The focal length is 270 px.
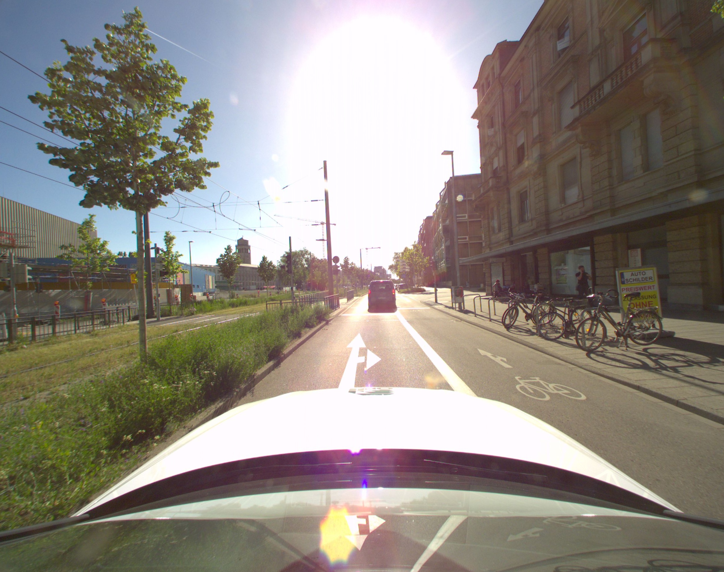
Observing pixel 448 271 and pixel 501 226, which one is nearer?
pixel 501 226

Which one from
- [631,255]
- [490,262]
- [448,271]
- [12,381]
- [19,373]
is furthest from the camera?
[448,271]

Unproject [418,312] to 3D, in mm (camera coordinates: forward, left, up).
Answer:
(14245, -2722, -1467)

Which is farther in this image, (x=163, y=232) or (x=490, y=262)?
(x=163, y=232)

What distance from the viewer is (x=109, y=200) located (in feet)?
13.7

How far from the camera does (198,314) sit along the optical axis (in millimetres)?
19262

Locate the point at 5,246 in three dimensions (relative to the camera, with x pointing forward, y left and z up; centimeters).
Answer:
(2200, 2937, 305)

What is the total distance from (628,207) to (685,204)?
4113 mm

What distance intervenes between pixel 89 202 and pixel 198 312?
1769 cm

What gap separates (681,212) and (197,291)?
281 ft

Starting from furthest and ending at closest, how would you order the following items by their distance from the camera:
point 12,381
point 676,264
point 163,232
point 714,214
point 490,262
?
point 163,232 > point 490,262 > point 676,264 > point 714,214 > point 12,381

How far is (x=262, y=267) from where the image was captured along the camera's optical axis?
122ft

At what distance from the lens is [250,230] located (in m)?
18.0

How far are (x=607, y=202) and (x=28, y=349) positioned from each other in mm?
22435

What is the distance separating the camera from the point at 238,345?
4806 mm

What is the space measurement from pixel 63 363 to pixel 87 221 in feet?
75.4

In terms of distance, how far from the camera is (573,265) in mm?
14285

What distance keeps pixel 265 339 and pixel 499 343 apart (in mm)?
5584

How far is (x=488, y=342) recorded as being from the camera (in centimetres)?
690

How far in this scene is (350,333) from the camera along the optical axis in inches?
337

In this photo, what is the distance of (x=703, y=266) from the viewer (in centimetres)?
886

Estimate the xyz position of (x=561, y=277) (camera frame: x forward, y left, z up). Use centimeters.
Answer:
(1542, -1109, 39)

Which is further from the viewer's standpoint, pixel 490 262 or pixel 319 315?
pixel 490 262
